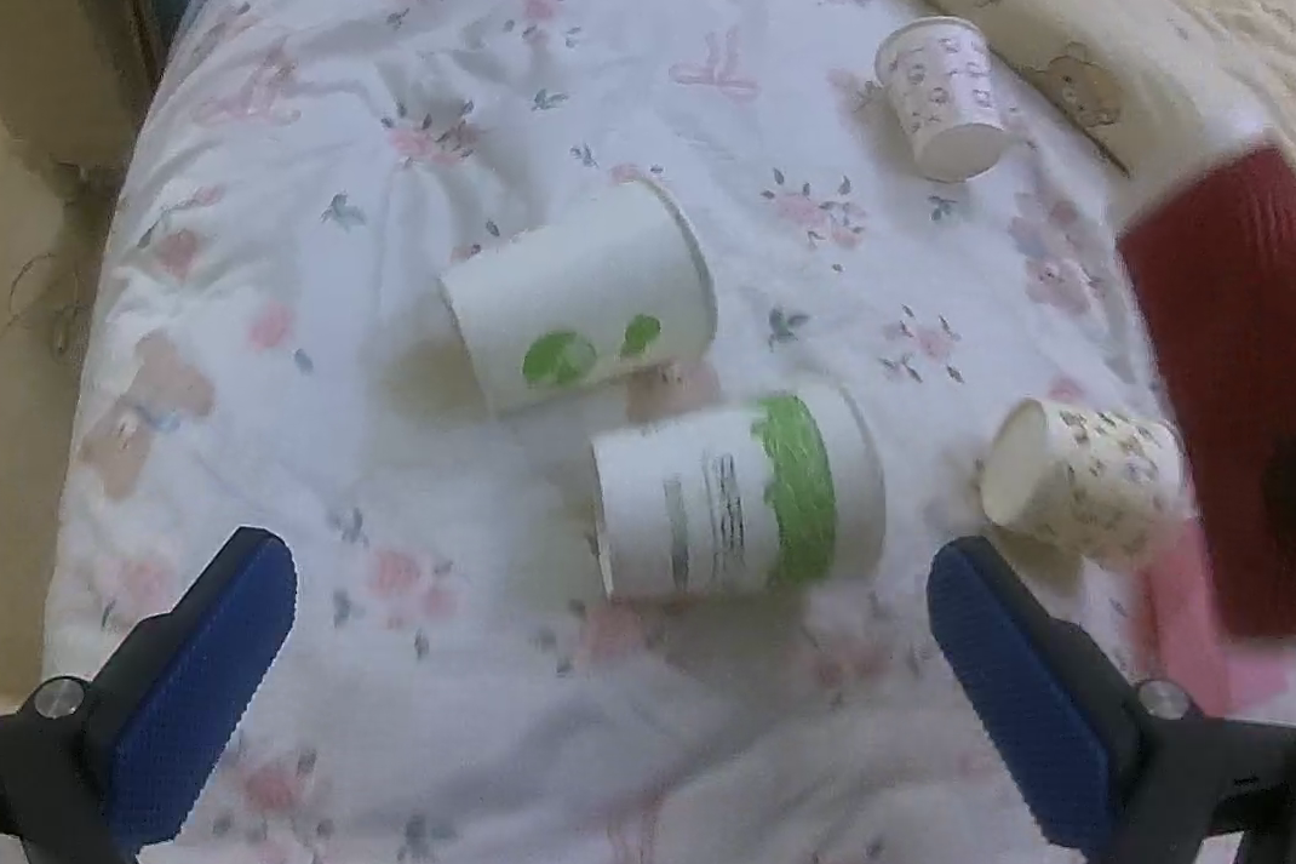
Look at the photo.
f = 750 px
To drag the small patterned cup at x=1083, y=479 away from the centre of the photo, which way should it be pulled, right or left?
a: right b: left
a
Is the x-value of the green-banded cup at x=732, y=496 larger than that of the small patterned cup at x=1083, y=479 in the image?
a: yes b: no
b
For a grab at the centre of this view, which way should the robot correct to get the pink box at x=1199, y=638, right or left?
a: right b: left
a
